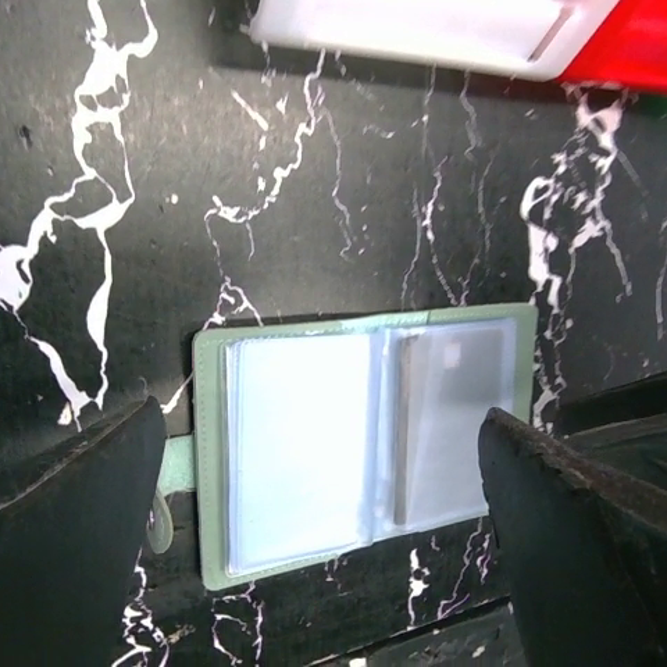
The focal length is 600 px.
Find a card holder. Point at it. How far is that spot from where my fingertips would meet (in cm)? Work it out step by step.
Where the fingertips would meet: at (315, 411), depth ≈ 14.9 cm
Card holder: at (342, 403), depth ≈ 24.2 cm
Forward = object depth - fingertip depth = 24.2 - 14.9 = 9.3 cm
Right of the fingertips ≈ 0.9 cm
Down from the fingertips ≈ 0.8 cm
Straight-line distance = √(forward² + right² + down²) = √(9.3² + 0.9² + 0.8²) = 9.4 cm
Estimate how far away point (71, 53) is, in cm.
18.4
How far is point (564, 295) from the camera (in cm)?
29.2
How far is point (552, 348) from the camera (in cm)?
29.6
